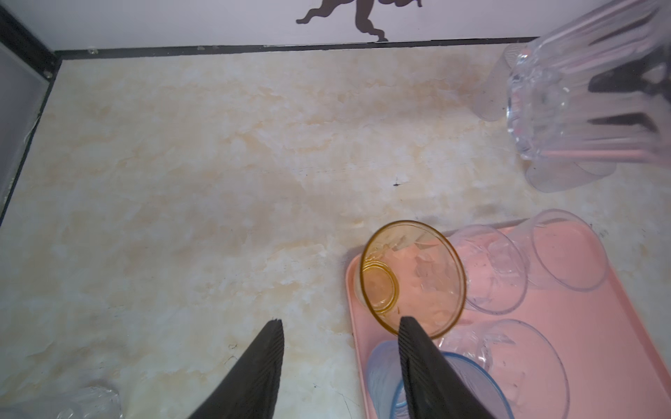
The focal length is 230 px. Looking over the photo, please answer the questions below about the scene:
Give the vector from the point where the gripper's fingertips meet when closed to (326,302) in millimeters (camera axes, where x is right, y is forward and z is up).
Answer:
(-16, 205, -72)

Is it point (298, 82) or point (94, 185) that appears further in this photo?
point (298, 82)

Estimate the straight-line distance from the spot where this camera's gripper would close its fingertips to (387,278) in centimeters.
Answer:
23.1

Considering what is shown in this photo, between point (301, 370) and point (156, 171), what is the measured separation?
327 millimetres

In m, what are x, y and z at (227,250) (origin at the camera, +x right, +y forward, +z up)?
(-0.149, 0.312, -0.064)

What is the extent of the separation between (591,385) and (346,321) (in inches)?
12.10

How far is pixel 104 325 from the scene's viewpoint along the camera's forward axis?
271 millimetres

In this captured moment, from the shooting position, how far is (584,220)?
372 mm

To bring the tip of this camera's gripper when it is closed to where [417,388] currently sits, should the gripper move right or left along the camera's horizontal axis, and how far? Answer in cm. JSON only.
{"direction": "right", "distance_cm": 2.6}

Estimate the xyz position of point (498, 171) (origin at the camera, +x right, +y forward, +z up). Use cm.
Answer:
(26.7, 39.4, 4.3)

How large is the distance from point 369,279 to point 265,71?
387mm

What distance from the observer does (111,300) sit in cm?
28.0

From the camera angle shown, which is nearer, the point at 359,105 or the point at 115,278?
the point at 115,278

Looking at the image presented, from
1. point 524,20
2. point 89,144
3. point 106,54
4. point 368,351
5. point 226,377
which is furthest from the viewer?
point 524,20

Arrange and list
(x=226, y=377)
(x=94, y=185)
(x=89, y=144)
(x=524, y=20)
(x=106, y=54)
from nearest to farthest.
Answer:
(x=226, y=377) < (x=94, y=185) < (x=89, y=144) < (x=106, y=54) < (x=524, y=20)

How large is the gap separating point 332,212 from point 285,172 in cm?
9.4

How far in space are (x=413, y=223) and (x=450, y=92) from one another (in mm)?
366

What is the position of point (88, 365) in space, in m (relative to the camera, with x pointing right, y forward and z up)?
(-0.274, 0.256, -0.170)

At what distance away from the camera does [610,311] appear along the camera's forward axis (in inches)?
12.61

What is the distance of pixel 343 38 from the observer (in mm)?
499

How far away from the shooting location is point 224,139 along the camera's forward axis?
1.229 ft

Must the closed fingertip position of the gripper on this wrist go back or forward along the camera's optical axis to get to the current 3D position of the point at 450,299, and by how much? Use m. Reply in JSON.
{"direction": "forward", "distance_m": 0.092}

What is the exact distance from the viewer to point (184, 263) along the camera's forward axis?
30.2 centimetres

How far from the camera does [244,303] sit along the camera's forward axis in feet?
0.954

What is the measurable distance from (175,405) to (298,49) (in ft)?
1.779

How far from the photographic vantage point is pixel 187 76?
41.5cm

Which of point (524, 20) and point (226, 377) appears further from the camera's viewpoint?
point (524, 20)
